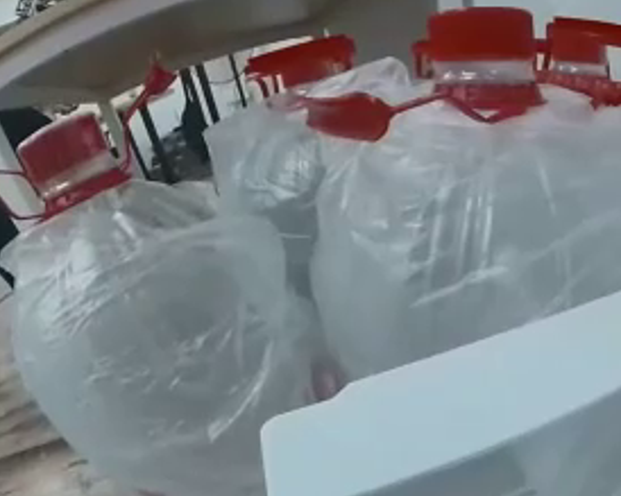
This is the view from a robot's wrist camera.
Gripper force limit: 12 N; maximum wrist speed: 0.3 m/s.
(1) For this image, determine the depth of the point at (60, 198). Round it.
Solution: 22 centimeters
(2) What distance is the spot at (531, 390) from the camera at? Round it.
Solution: 10 centimeters
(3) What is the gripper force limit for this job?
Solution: The gripper force limit is 12 N.
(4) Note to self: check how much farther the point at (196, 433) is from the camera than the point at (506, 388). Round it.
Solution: 9 centimeters
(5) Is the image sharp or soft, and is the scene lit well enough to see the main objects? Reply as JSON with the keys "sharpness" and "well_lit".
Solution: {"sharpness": "soft", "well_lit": true}
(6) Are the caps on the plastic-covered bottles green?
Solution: No, they are red.
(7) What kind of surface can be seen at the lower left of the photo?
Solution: It is a light brown surface that looks like wood.
